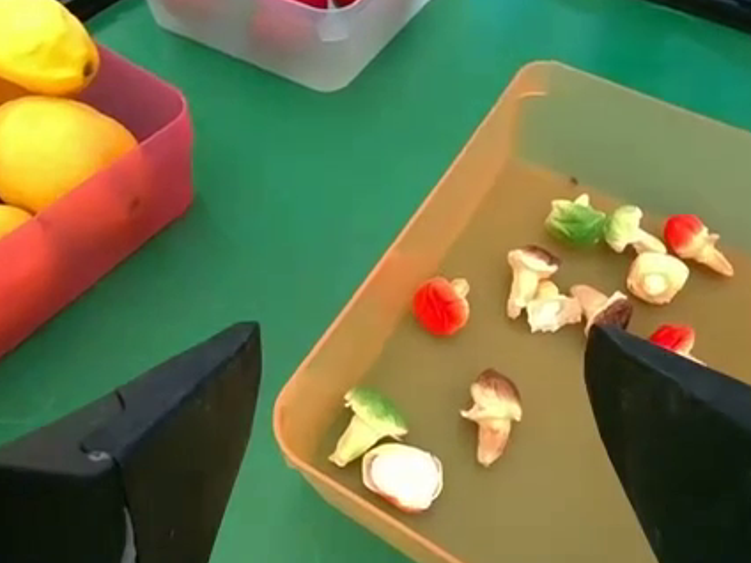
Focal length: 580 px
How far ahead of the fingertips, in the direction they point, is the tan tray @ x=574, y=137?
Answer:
Still 0.238 m.
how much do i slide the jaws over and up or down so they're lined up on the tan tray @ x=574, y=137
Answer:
Shift it 0.115 m to the right and 0.006 m up.
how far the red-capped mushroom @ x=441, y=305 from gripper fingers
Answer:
Looks like 0.169 m.
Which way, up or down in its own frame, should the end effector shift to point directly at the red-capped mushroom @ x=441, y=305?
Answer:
To aim directly at the red-capped mushroom @ x=441, y=305, the end effector must shift, in its own frame, down.
